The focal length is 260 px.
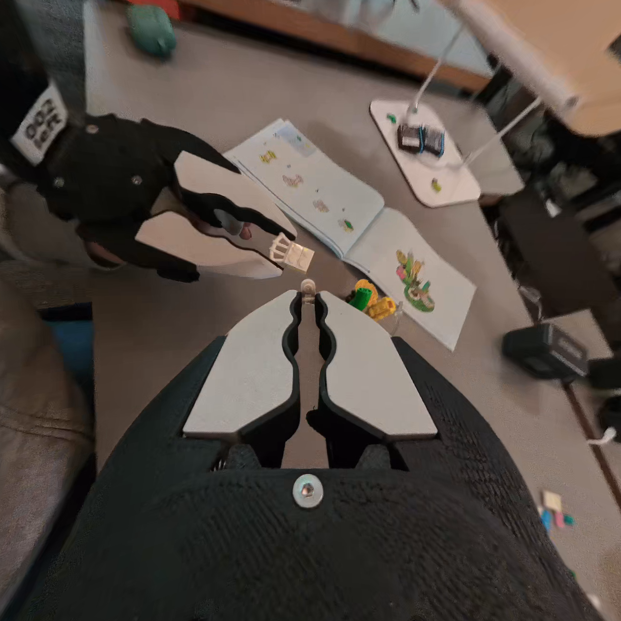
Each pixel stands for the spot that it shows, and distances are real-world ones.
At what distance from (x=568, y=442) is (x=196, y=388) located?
515 millimetres

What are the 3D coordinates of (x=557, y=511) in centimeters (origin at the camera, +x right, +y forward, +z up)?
(30.0, 31.7, -24.5)

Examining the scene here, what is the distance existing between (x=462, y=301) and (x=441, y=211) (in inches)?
6.40

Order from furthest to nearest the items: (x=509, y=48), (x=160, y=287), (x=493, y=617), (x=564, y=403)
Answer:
(x=564, y=403), (x=509, y=48), (x=160, y=287), (x=493, y=617)

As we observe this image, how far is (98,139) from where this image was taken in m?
0.162

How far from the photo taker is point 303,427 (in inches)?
10.07

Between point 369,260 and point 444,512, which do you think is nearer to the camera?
point 444,512

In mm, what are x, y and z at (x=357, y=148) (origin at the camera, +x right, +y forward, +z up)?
(74, 415, 258)

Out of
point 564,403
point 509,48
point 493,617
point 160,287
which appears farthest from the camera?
point 564,403

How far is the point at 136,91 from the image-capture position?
31.1 cm

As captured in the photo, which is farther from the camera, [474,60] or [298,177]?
[474,60]

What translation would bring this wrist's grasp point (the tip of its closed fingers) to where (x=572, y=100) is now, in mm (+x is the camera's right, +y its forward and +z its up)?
(320, 174, 248)

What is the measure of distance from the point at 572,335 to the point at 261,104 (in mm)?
625

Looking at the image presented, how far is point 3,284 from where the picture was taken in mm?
222

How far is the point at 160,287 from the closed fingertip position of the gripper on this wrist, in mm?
181

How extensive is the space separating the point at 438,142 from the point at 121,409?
58.3 cm

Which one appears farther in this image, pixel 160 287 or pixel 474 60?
pixel 474 60

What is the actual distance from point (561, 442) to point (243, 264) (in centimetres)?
48.5

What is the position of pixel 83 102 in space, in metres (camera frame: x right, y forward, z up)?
(-0.905, 1.038, 0.828)

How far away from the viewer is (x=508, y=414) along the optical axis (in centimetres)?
34.6

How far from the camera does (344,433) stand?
0.231ft

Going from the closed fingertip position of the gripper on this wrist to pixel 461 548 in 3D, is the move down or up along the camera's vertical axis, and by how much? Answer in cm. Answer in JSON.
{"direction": "down", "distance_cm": 4.7}

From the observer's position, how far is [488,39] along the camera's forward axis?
0.323m

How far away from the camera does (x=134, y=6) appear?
315mm

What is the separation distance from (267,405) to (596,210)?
259.1cm

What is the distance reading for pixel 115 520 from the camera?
49 mm

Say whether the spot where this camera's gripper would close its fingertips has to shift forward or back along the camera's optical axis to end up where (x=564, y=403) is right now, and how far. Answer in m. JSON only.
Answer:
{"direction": "forward", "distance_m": 0.242}
